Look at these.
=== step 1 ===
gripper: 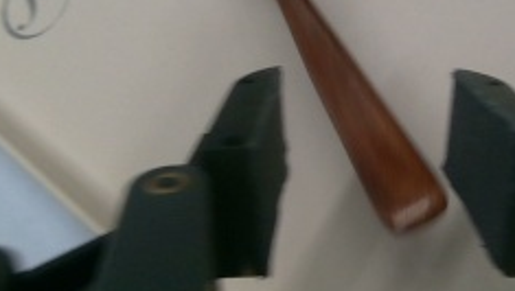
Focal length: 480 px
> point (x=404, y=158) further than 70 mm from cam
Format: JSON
{"result": true}
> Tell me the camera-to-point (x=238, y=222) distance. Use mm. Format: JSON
{"result_mm": 86}
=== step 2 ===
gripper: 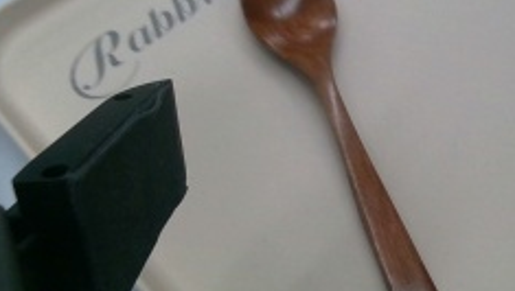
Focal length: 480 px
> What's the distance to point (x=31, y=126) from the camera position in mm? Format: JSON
{"result_mm": 213}
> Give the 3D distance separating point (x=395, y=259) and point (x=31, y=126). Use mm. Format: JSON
{"result_mm": 156}
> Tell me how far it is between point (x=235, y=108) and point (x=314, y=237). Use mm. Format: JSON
{"result_mm": 65}
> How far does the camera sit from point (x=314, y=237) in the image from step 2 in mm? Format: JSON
{"result_mm": 176}
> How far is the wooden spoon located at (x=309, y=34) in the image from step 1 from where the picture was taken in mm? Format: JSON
{"result_mm": 142}
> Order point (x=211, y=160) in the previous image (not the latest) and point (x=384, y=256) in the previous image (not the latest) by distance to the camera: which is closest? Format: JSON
{"result": "point (x=211, y=160) in the previous image (not the latest)"}
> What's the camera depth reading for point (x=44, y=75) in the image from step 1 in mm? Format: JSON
{"result_mm": 188}
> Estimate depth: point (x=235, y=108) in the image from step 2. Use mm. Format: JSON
{"result_mm": 206}
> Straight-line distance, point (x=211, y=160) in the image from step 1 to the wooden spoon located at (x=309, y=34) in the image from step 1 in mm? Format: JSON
{"result_mm": 73}
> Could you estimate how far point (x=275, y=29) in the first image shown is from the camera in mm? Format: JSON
{"result_mm": 163}
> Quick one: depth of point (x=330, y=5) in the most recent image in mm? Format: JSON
{"result_mm": 211}
